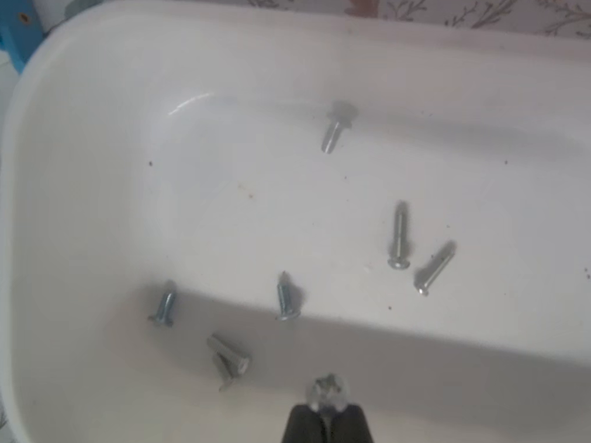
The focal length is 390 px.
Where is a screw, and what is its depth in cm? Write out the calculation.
Position in the image: (430, 273)
Edge pixels: (418, 291), (450, 241)
Apparent span = √((450 − 418)² + (291 − 241)²) = 59 px
True span ≈ 2.5 cm
Distance = focal length × true span / apparent span = 390 × 2.5 / 59 = 16.5 cm
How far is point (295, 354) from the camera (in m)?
0.191
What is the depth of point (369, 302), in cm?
18.4
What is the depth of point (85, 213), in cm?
15.7
